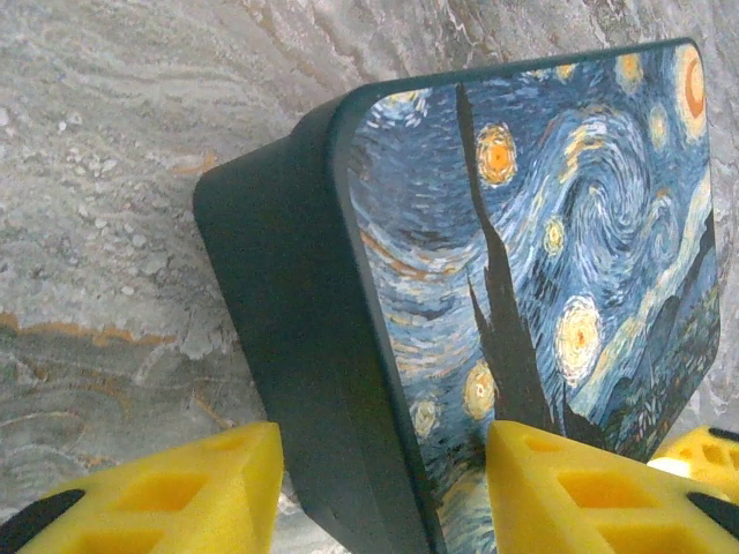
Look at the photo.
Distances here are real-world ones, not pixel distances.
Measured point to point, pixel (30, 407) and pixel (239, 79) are 103 mm apart.
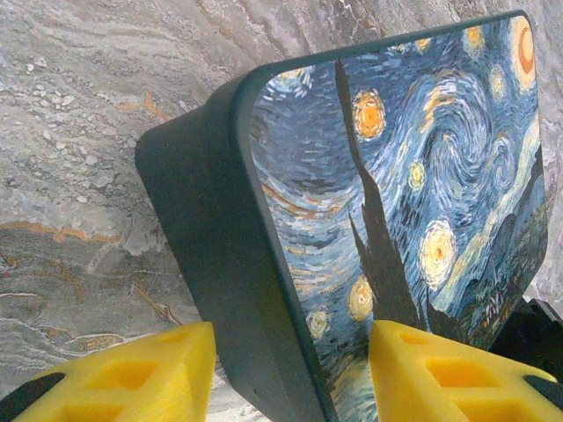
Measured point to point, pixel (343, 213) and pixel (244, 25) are 111 mm apart.
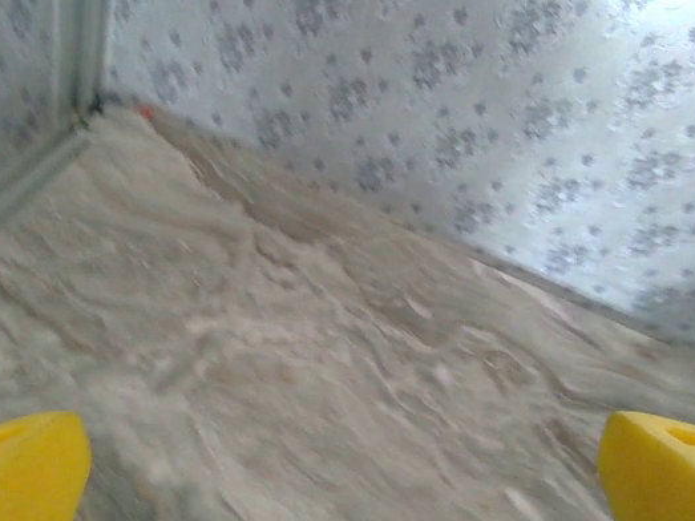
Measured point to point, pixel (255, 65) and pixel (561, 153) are 307 mm apart.
